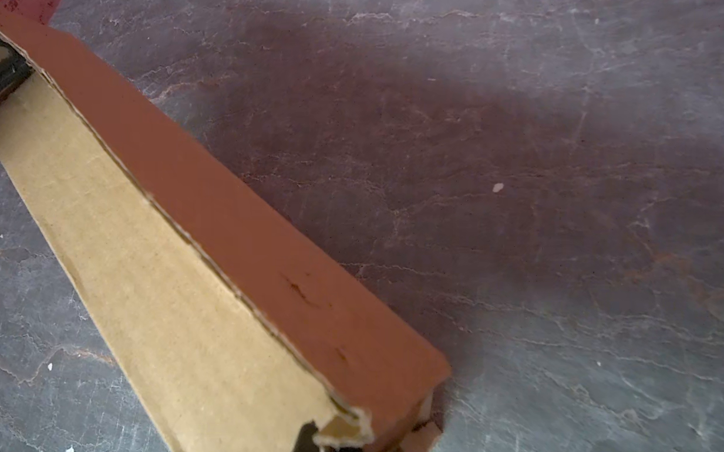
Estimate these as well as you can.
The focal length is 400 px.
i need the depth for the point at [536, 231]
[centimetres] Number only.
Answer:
26.4
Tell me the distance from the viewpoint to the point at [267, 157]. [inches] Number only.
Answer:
13.5
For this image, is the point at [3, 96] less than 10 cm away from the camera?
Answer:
No
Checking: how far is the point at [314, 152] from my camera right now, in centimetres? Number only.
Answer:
33.0
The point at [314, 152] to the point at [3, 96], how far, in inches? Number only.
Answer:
8.3
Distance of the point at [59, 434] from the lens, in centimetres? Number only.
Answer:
32.3
